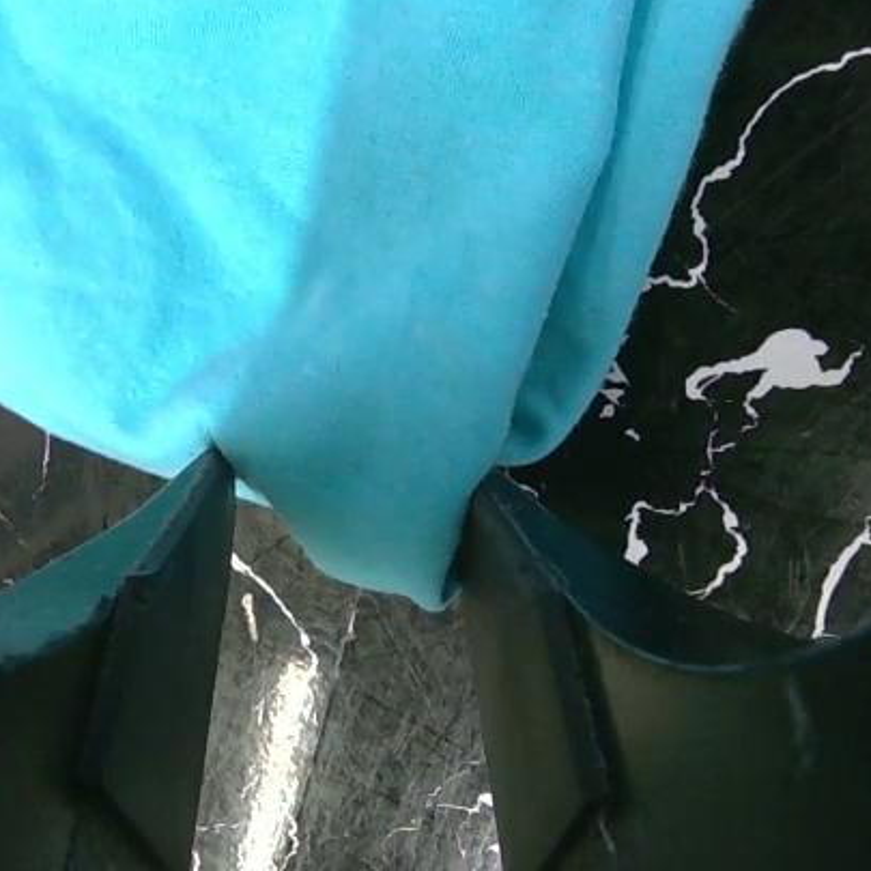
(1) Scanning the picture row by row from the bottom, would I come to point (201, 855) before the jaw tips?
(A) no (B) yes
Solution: (B) yes
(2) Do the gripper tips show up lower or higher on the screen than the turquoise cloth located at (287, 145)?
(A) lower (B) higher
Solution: (A) lower
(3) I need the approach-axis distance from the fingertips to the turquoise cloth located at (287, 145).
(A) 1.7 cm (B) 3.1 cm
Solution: (B) 3.1 cm
